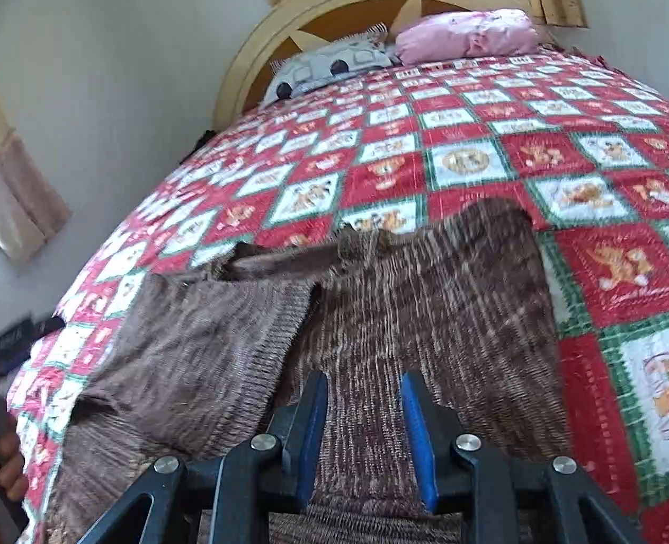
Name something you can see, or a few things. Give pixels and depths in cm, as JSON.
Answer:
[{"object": "red-and-white checked quilt", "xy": [623, 259], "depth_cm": 15.5}, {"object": "brown ribbed knit sweater", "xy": [411, 301], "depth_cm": 18.5}]

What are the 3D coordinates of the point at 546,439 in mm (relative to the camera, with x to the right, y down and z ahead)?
(81, 64, 94)

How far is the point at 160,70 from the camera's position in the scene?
1.527 metres

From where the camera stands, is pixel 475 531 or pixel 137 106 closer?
pixel 475 531

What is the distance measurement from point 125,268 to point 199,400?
425mm

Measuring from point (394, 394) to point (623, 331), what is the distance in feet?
0.428

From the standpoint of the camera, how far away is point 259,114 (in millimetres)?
1247

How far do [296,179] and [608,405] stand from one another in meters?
0.428

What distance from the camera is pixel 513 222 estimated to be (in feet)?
0.573

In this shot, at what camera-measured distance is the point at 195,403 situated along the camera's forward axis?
18.8 centimetres

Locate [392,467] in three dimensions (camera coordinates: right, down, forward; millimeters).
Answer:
(23, 81, 117)

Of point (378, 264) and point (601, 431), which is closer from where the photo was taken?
point (601, 431)

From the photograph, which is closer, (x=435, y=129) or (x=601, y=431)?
(x=601, y=431)

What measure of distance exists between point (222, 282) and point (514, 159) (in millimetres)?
319

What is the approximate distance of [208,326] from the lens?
0.242 m

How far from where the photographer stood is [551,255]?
18.3 cm

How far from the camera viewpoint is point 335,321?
199 mm

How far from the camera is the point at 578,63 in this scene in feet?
2.096
